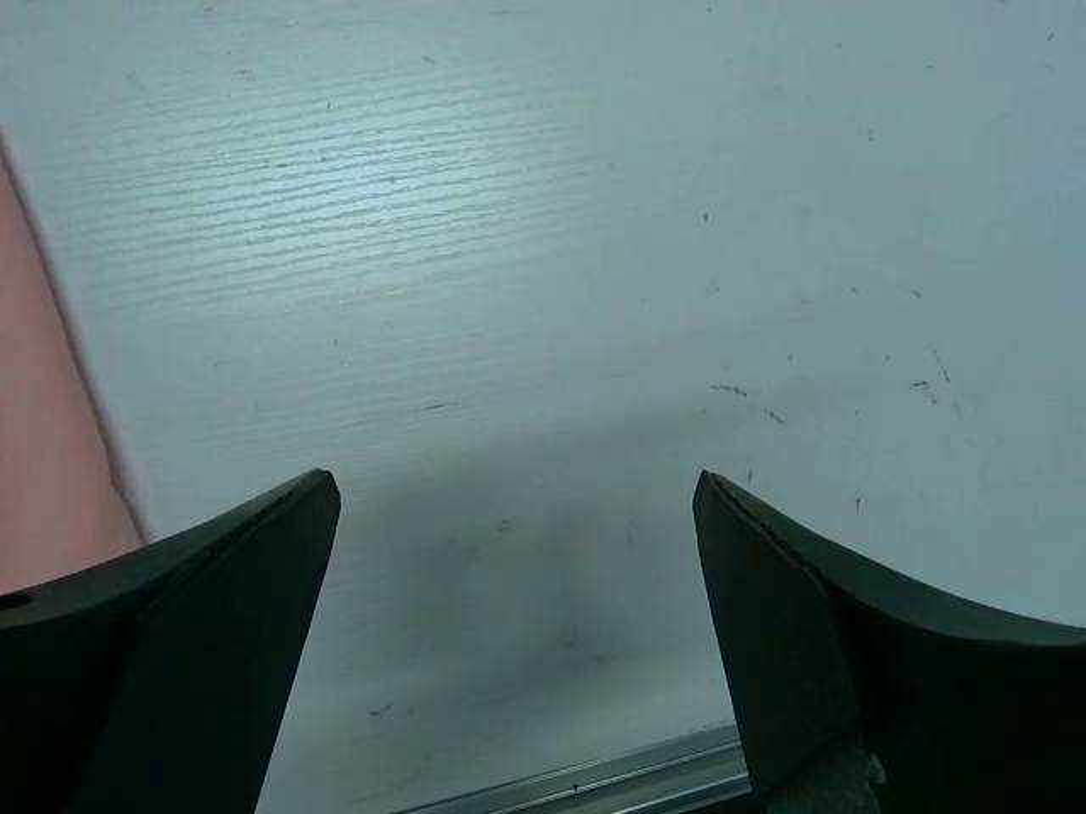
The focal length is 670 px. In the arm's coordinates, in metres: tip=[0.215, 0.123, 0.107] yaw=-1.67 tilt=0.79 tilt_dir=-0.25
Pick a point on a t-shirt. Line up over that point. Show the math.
T-shirt: pixel (43, 426)
Where the gripper would land: (486, 432)
Gap right in the image: about -0.149 m
Gap up in the image: about 0.004 m
Image right, in the arm's axes = (cos(yaw), sin(yaw)) = (cos(-1.67), sin(-1.67)) = (-0.099, -0.995)
Image up, in the arm's axes = (-sin(yaw), cos(yaw)) = (0.995, -0.099)
Move = gap right * image right + gap up * image up = -0.149 * (-0.099, -0.995) + 0.004 * (0.995, -0.099) = (0.019, 0.148) m
New position = tip + move = (0.215, 0.123) + (0.019, 0.148) = (0.234, 0.271) m
Length of the move = sqrt(0.019^2 + 0.148^2) = 0.149 m
Lined up already (within 0.02 m)? 0.149 >= 0.02, so no
